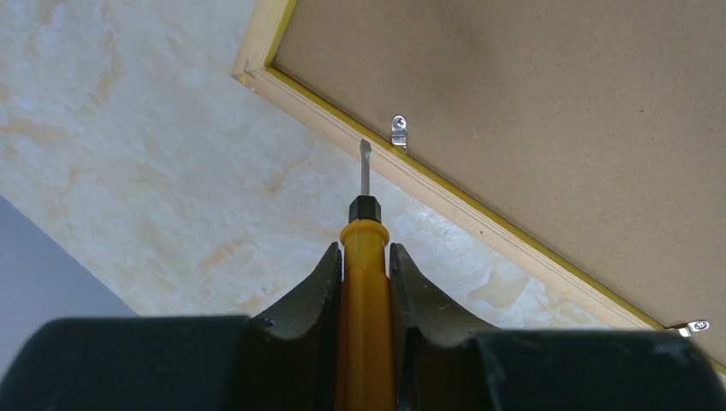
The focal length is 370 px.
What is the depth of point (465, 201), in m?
0.21
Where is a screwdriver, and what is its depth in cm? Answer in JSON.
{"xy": [366, 385], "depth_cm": 9.2}
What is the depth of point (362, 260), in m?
0.12
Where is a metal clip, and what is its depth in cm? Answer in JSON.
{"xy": [399, 133], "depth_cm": 20.6}
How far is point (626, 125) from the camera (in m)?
0.18
